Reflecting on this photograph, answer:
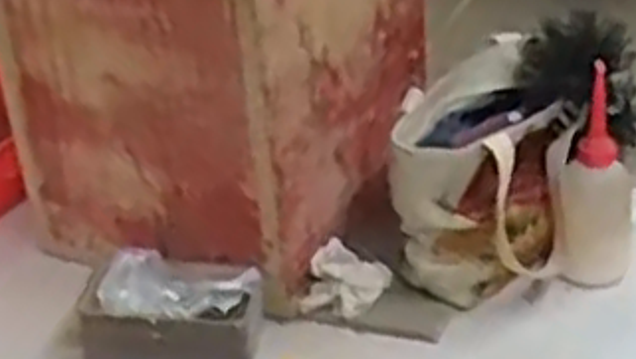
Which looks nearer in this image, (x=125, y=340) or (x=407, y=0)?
(x=125, y=340)

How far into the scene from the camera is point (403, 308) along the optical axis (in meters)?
0.927

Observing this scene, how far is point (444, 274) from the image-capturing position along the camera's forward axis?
0.920 m

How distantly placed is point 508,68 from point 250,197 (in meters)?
0.248

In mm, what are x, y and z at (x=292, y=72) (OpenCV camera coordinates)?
(-18, -77, 852)

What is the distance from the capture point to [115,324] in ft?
2.835

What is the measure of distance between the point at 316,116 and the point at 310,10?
0.285ft

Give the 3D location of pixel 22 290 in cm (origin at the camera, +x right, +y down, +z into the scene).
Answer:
(-23.8, 9.0, 99.0)

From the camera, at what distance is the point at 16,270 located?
1016 mm

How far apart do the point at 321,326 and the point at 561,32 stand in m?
0.299

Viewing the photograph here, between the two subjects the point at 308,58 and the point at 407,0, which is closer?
the point at 308,58

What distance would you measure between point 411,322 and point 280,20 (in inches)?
10.29

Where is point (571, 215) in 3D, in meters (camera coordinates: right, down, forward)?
(0.202, 0.028, 0.925)

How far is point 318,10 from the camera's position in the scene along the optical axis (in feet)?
2.857

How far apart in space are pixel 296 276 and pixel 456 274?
12.5cm

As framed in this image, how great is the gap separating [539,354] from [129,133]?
351 mm

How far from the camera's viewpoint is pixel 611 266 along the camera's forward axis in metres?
0.930

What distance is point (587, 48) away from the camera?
3.022 ft

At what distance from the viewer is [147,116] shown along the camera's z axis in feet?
2.953

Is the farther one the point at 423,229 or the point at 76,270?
the point at 76,270

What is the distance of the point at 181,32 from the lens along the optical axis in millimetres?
852
